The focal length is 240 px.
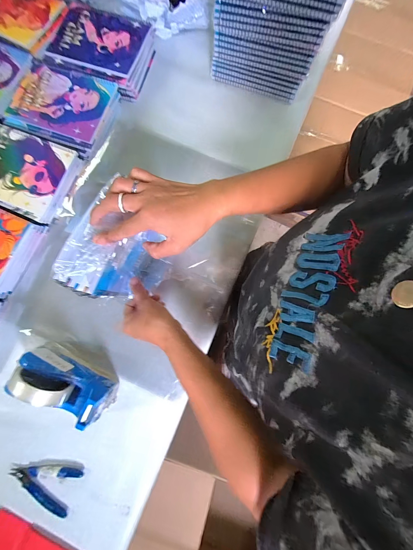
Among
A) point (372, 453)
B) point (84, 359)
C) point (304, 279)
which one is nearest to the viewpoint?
point (372, 453)

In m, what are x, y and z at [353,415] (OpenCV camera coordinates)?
(0.091, 0.086, 0.163)

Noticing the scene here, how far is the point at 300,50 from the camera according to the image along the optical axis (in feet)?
1.361

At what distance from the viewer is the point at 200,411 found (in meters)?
0.311

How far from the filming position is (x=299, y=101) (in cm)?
50.9

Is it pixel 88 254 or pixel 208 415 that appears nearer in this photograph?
pixel 88 254

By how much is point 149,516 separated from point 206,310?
0.482 m

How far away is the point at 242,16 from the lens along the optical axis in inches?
14.98

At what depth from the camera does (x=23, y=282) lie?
454mm

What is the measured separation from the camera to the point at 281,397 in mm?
217

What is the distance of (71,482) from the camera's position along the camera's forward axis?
426mm

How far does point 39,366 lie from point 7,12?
0.776 meters

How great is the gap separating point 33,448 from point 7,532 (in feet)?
0.400

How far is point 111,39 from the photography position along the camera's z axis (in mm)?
461

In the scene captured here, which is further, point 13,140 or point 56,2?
point 56,2

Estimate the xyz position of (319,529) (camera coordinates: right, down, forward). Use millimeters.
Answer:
(77, 178, 189)

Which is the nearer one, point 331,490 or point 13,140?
point 331,490

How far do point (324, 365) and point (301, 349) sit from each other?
0.025 m

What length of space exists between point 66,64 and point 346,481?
2.518ft

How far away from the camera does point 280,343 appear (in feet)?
0.770

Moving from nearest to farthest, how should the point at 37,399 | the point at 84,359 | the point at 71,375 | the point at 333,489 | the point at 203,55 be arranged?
the point at 333,489, the point at 37,399, the point at 71,375, the point at 84,359, the point at 203,55

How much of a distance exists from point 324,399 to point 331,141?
40.04 inches

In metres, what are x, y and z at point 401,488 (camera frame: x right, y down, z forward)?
(0.095, 0.104, 0.133)
